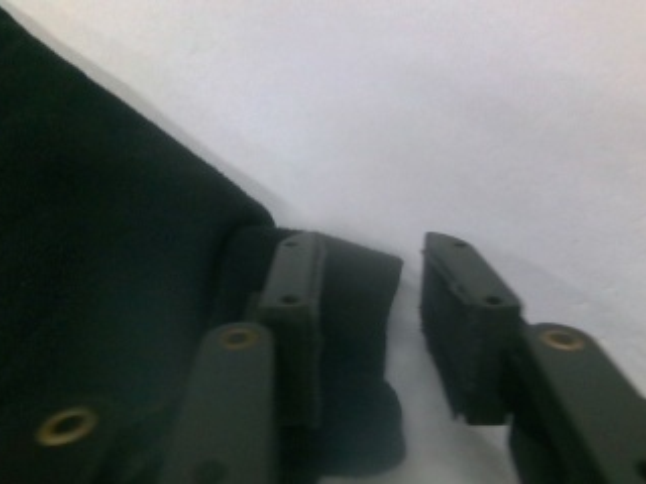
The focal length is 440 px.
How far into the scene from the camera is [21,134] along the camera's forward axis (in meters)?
0.17

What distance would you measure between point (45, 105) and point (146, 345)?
117 millimetres

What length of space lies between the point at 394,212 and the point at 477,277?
52 millimetres

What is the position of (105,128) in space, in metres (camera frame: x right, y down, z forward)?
(-0.080, -0.042, 0.163)

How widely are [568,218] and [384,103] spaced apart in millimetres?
69

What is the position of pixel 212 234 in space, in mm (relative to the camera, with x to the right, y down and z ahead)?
(-32, -2, 128)

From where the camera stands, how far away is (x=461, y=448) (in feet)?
0.33

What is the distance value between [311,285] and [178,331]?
0.171ft

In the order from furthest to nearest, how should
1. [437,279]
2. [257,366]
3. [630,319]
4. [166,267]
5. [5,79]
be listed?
[5,79]
[166,267]
[630,319]
[437,279]
[257,366]

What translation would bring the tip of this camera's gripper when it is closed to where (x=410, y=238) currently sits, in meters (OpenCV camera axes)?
(0.014, -0.009, 0.013)

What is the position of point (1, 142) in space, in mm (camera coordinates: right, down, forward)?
(-124, -39, 170)

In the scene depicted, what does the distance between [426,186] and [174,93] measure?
0.332ft

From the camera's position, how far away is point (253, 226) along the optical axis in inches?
4.89

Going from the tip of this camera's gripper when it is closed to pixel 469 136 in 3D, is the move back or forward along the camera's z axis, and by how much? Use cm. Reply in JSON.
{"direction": "forward", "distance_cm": 2.6}

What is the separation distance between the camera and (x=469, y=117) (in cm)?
14.2

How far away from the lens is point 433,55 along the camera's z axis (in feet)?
0.51

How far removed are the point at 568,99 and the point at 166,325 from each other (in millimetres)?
141

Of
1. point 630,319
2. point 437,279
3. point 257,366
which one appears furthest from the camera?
point 630,319

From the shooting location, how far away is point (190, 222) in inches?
5.19

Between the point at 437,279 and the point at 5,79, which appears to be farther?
the point at 5,79

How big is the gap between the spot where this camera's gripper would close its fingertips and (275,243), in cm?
2.6

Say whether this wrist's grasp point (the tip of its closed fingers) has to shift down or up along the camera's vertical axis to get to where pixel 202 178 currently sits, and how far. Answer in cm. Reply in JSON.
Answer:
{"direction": "up", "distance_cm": 2.8}

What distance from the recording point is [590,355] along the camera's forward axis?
64 millimetres

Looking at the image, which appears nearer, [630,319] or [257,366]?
[257,366]

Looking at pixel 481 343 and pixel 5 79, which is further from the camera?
pixel 5 79

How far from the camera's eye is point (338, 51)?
0.535 feet

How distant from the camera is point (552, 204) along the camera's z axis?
0.12 metres
